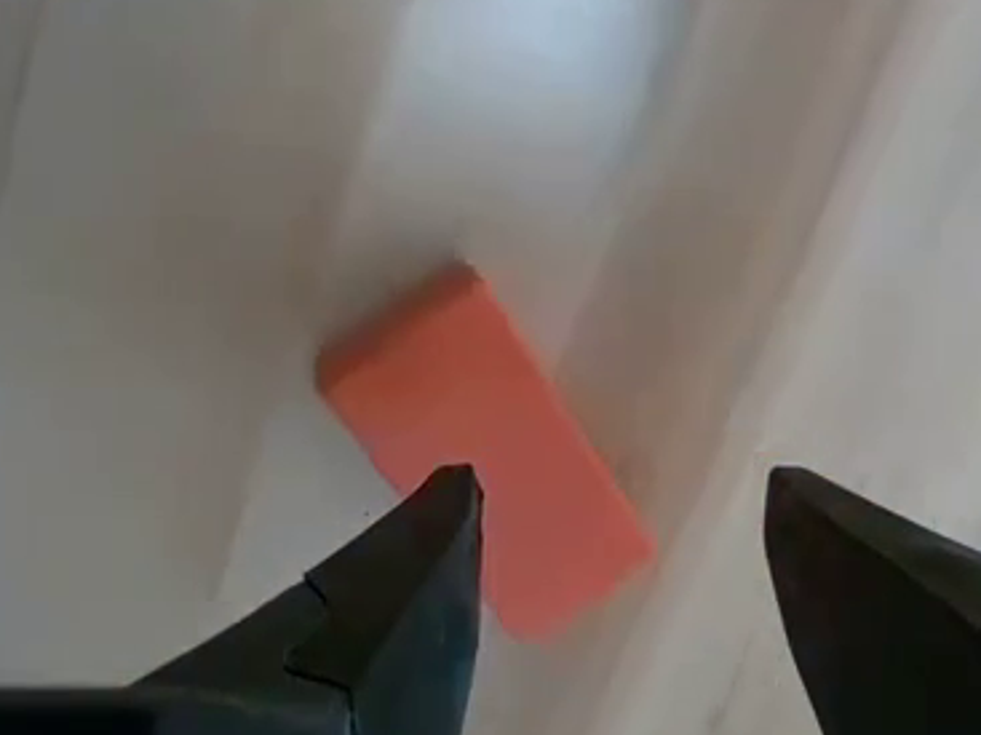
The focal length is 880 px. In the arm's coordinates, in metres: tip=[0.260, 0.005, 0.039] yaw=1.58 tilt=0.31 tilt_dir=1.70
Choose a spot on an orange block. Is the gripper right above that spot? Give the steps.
Orange block: at (437, 386)
Where the gripper would land: (546, 407)
Offset right in the picture ≈ -0.018 m
Offset up in the picture ≈ 0.005 m
Picture right, in the arm's axes = (cos(yaw), sin(yaw)) = (cos(1.58), sin(1.58)) = (-0.009, 1.000)
Picture up, in the arm's axes = (-sin(yaw), cos(yaw)) = (-1.000, -0.009)
Move = offset right × picture right + offset up × picture up = -0.018 × (-0.009, 1.000) + 0.005 × (-1.000, -0.009) = (-0.005, -0.018) m
New position = tip + move = (0.260, 0.005) + (-0.005, -0.018) = (0.255, -0.013) m
Distance to move = √((-0.005)² + (-0.018)²) = 0.019 m
Lined up (within 0.02 m)? 0.019 < 0.02, so yes
